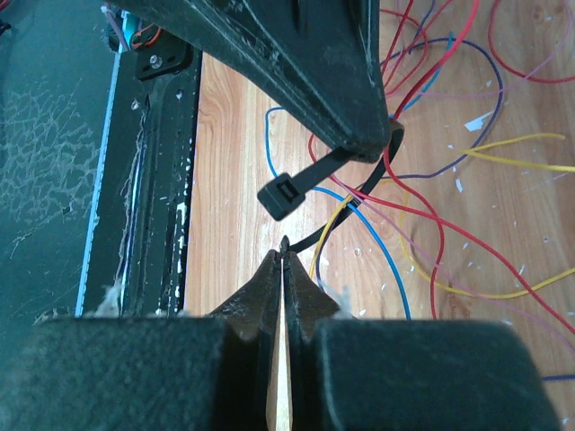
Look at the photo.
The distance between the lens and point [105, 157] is 380 mm.
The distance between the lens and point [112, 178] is 366 mm.
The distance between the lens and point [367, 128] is 89 mm.
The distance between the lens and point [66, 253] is 370 mm.
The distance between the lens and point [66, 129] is 425 mm.
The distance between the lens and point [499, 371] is 31 mm.
